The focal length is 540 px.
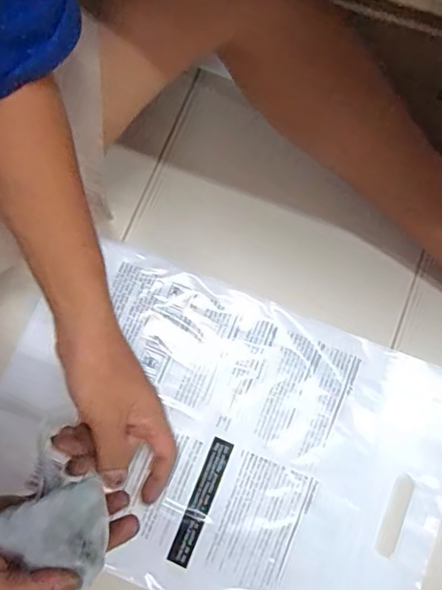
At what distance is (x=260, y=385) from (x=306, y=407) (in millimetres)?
50

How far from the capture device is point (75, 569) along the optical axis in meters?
0.34

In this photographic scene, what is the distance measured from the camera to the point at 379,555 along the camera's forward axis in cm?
50.5

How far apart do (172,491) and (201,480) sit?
3.0 cm

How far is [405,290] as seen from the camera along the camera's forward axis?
1.873 ft

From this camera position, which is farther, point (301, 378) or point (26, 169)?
point (301, 378)

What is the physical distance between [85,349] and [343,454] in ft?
0.96

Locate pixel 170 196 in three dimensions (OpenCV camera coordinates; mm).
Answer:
(-58, -111, 608)

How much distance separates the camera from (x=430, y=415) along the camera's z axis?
54.4cm

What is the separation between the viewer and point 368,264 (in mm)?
579

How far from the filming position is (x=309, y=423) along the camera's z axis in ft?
1.76

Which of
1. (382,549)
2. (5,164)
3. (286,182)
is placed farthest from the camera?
(286,182)

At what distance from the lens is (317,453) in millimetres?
530

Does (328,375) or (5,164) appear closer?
(5,164)

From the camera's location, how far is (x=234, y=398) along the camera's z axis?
1.764 ft

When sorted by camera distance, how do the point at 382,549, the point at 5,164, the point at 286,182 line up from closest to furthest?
the point at 5,164
the point at 382,549
the point at 286,182

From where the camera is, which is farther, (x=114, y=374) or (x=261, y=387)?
(x=261, y=387)

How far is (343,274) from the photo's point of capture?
0.59 metres

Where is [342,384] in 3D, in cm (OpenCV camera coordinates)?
(12.2, 9.1, 54.6)

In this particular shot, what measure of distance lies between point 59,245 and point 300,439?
0.31 metres

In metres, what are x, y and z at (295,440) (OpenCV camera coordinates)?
(0.073, 0.144, 0.533)

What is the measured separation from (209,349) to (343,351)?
13.7 cm

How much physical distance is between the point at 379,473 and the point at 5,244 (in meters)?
0.41
